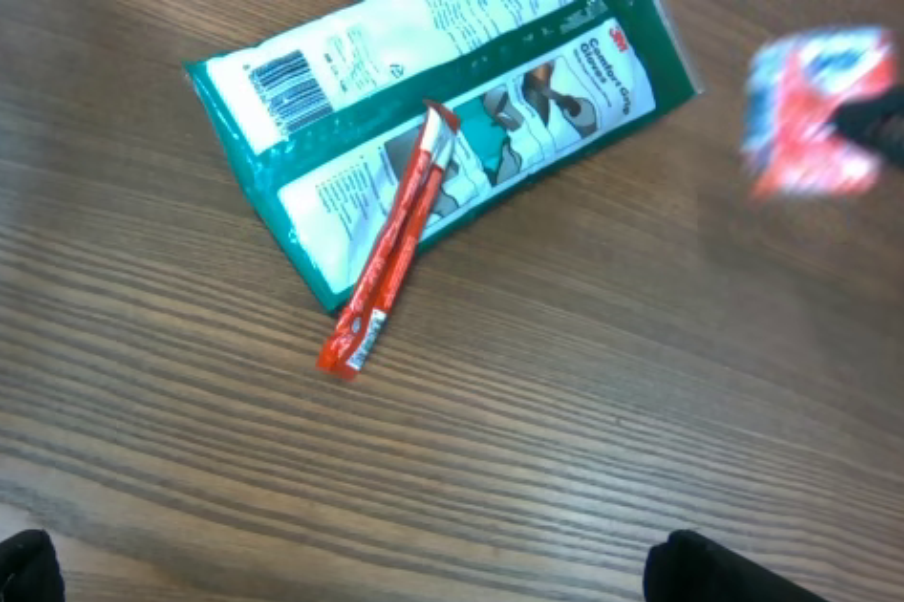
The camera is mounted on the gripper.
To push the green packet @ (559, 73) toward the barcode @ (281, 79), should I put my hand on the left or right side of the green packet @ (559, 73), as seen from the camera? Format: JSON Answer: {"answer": "right"}
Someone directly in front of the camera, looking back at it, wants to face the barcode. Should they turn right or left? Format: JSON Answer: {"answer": "right"}
